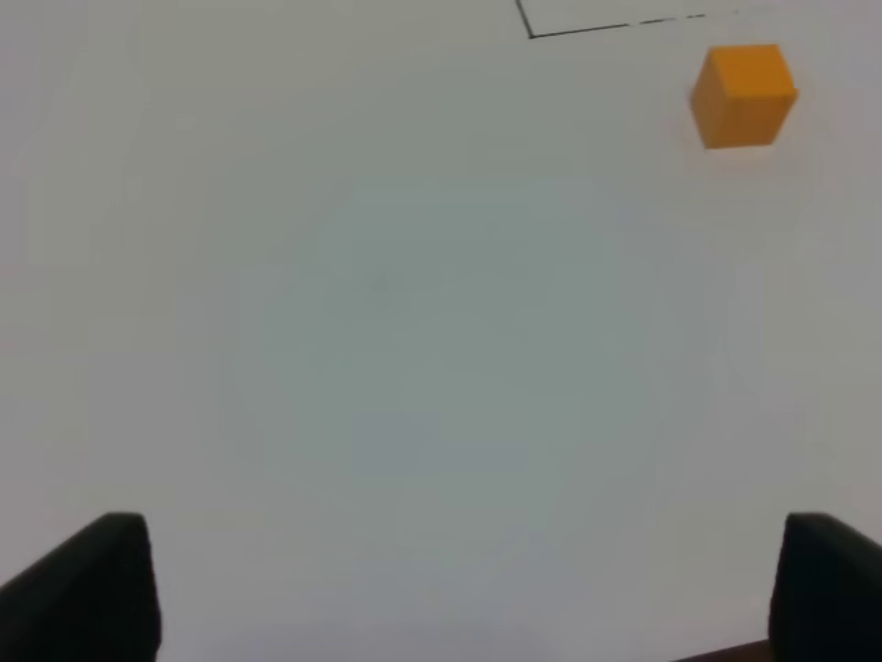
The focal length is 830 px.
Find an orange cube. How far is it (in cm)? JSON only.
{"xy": [743, 94], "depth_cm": 42.6}
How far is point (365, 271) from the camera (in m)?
0.400
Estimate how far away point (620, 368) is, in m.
0.373
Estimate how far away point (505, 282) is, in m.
0.399
